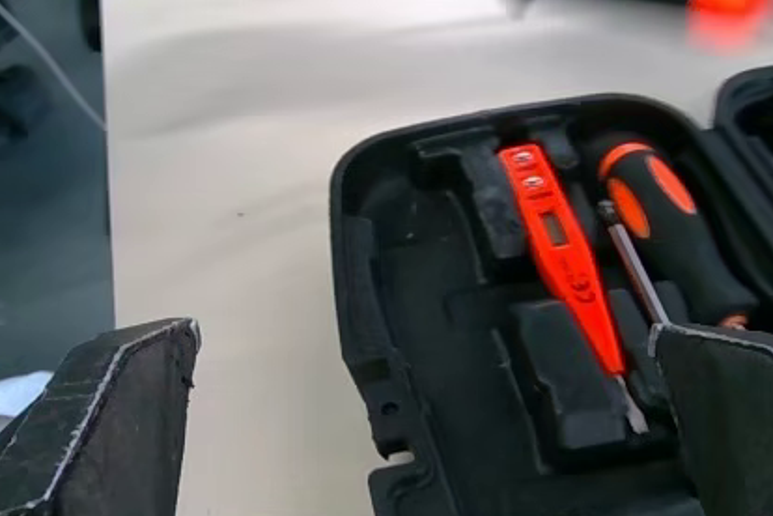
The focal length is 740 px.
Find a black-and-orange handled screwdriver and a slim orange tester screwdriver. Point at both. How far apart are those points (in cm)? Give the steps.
Black-and-orange handled screwdriver: pixel (673, 238), depth: about 24.0 cm
Slim orange tester screwdriver: pixel (559, 253), depth: about 24.0 cm
Gap in the image plane: about 3.8 cm
Depth gap = 24.0 - 24.0 = 0.0 cm
Distance = sqrt(gap in the image plane^2 + depth gap^2) = sqrt(3.8^2 + 0.0^2) = 3.8 cm
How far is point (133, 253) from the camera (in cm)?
28.8
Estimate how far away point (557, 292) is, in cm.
23.5
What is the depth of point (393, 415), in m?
0.20
